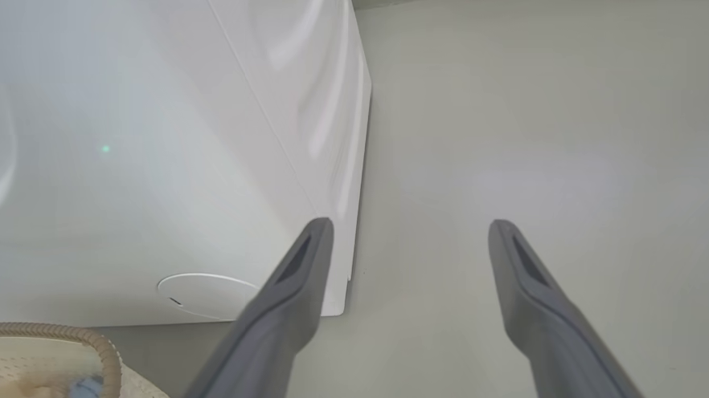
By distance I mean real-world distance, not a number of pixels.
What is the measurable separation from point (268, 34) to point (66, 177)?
0.154 metres

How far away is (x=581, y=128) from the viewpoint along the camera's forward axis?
0.507 meters

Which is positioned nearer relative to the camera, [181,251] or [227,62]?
[227,62]

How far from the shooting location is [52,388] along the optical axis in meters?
0.402

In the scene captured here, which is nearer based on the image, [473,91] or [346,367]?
[346,367]

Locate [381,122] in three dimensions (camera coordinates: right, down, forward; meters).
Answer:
(0.041, -0.118, 0.607)

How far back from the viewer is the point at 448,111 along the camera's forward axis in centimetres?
59.2

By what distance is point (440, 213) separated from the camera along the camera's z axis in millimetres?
480

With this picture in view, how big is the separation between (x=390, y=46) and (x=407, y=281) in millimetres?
481

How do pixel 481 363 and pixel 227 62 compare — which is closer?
pixel 227 62

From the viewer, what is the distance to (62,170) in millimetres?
250

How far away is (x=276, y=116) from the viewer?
27.9cm

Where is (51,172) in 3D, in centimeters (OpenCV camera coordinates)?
(-18.2, -1.6, 25.2)

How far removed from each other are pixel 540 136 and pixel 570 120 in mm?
54

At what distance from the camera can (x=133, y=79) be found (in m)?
0.189

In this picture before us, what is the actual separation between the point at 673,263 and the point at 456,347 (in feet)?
0.779

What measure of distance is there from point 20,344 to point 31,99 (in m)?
0.266

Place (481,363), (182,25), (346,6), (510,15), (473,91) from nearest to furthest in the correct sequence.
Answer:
(182,25) < (481,363) < (346,6) < (473,91) < (510,15)

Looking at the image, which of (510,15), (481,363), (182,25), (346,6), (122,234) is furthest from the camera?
(510,15)

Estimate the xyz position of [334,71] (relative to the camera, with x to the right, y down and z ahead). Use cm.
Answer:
(-2.3, -14.2, 43.4)

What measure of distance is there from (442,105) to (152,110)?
474 millimetres

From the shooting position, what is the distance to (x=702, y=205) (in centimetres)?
39.7

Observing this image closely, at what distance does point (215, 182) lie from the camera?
0.246 metres
